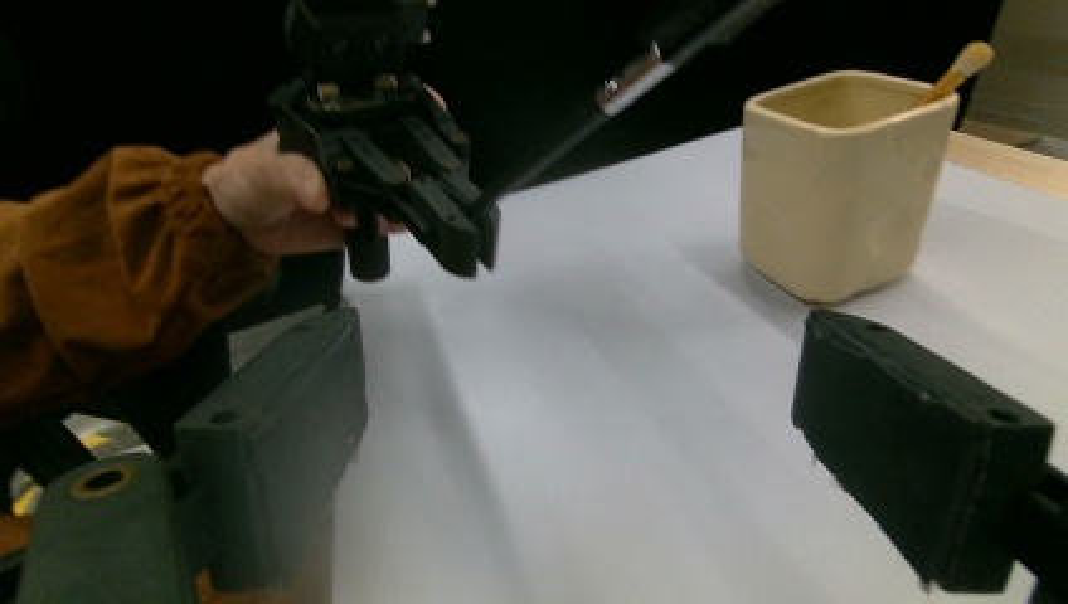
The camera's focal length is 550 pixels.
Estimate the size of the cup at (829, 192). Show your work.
Physical size ≈ 13.7 cm
Opposite edges: (803, 297), (860, 70)
Size in pixels = sqrt((860 - 803)^2 + (297 - 70)^2) = 234 px
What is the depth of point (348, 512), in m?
0.27
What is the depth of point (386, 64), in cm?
25.5
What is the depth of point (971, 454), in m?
0.06
